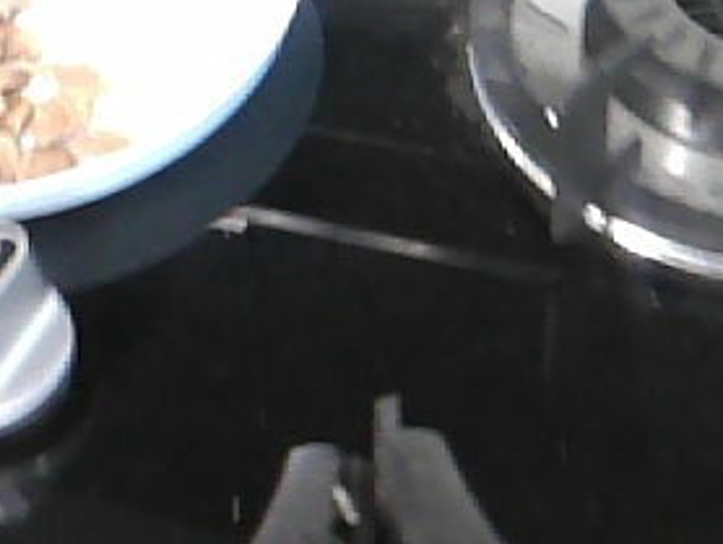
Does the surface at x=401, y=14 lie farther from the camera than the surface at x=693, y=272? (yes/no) yes
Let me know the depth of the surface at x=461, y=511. It's roughly 98 mm from the lens.
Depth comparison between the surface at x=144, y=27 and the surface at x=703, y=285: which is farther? I'd go with the surface at x=144, y=27.
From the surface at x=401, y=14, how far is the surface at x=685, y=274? Just about 126 mm.
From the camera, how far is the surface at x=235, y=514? That's 300 mm.
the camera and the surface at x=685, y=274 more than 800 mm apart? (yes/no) no
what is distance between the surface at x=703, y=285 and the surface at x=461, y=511 About 243 mm apart.
